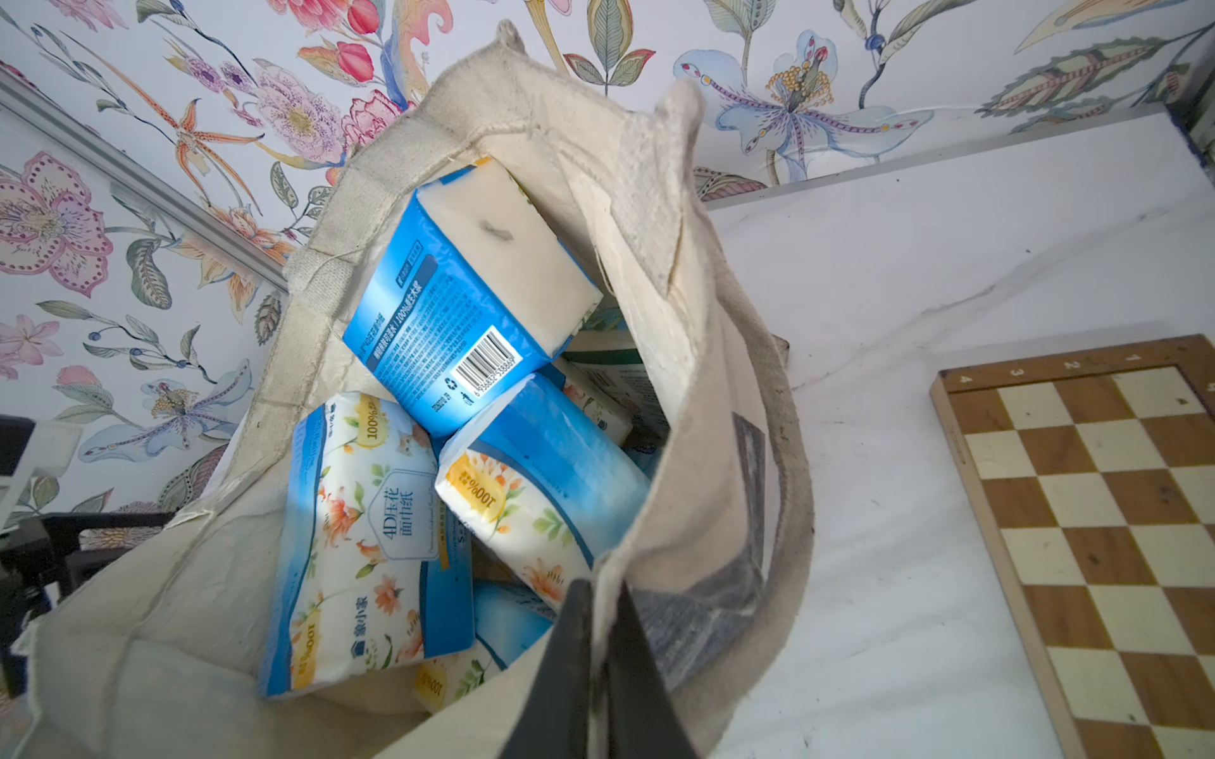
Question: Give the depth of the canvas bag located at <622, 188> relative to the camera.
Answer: Somewhere near 13.8 cm.

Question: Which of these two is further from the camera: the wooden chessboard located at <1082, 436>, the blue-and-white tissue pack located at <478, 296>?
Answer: It's the wooden chessboard.

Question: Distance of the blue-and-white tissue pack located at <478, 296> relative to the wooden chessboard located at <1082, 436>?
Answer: About 33.5 cm, straight-line.

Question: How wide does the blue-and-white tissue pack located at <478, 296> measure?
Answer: Something like 8.5 cm.

